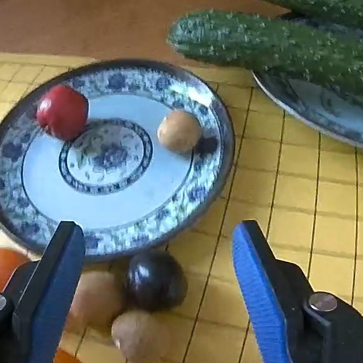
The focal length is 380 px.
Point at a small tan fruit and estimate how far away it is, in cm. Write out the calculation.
Position in the image: (177, 129)
Edge pixels: (160, 122), (199, 142)
Size in pixels = sqrt((199 - 160)**2 + (142 - 122)**2) = 44 px
True size ~ 2.4 cm
Depth = focal length * true size / size in pixels = 380 * 2.4 / 44 = 20.7 cm
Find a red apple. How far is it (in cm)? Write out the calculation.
Position in the image: (62, 111)
Edge pixels: (48, 133), (77, 92)
Size in pixels = sqrt((77 - 48)**2 + (133 - 92)**2) = 50 px
True size ~ 3.0 cm
Depth = focal length * true size / size in pixels = 380 * 3.0 / 50 = 22.8 cm
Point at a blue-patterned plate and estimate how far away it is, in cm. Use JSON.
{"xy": [12, 174], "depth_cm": 21.6}
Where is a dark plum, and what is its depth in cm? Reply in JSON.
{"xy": [156, 280], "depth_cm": 14.5}
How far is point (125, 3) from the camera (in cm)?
36.5
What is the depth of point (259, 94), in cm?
24.8
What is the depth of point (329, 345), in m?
0.060
